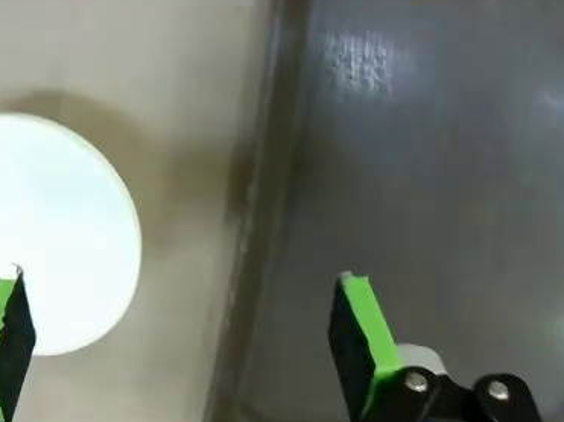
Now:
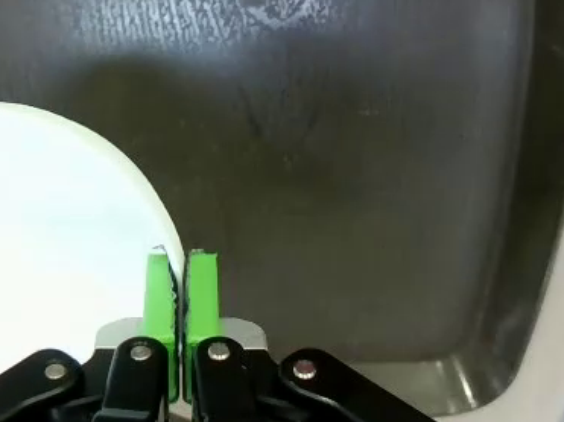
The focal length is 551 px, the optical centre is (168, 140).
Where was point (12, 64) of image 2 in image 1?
[322, 203]
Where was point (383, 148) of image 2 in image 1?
out of view
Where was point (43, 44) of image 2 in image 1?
[357, 190]
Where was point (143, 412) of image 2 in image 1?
on the gripper
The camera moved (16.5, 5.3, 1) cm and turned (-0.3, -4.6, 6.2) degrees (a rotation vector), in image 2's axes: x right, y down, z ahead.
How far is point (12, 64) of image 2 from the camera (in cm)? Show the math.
In image 1: (322, 203)
Lens distortion: small
Without the rotation = (322, 203) rotated by (0.3, 4.6, -6.2) degrees = (377, 182)
Parallax in x = 377 − 12 = 365 px
Pixels from centre = 377 − 168 = 209 px
Depth = (focal length × move right − pixels from centre × move ahead) ÷ parallax = (551 × 16.5 − 209 × 1) ÷ 365 = (9091.5 − 209) ÷ 365 = 8882.5 ÷ 365 = 24.3 cm
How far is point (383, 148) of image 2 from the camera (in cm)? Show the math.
In image 1: out of view, so can't triangulate
Depth ≈ 22.1 cm
